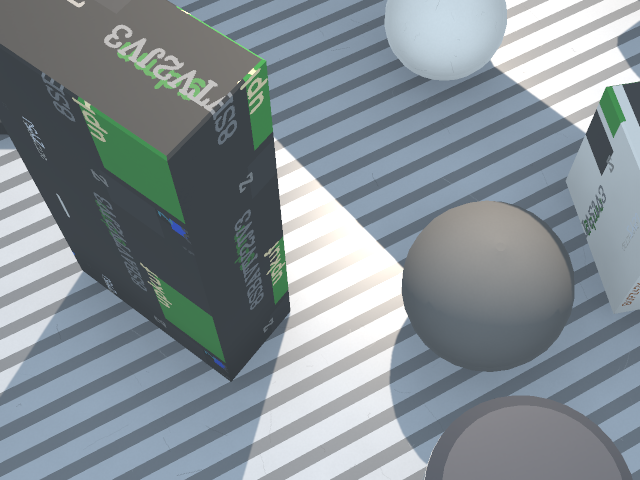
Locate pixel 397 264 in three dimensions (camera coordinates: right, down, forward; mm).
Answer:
(34, 11, 406)

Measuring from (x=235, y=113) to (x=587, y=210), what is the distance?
0.684ft

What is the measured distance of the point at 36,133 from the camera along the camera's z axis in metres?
0.29

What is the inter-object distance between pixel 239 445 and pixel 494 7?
21.9 cm

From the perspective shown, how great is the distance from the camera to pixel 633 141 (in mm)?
349

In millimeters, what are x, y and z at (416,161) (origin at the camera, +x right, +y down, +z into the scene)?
(45, -36, 431)

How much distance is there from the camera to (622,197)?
1.193 ft

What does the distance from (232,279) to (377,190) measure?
0.414ft

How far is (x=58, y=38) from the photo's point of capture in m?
0.25

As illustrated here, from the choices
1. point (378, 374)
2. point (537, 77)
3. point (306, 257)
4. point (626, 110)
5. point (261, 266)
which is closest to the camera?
point (261, 266)

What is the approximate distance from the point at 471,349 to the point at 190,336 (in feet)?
0.36

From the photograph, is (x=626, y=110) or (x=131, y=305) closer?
(x=626, y=110)

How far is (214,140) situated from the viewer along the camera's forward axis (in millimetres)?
247

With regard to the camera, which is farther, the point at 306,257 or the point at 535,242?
the point at 306,257

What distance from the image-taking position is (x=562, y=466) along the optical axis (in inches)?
9.08

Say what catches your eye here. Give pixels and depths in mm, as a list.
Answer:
- ball (488,286): 331 mm

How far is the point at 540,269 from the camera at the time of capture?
13.18 inches

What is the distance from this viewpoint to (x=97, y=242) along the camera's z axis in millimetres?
347
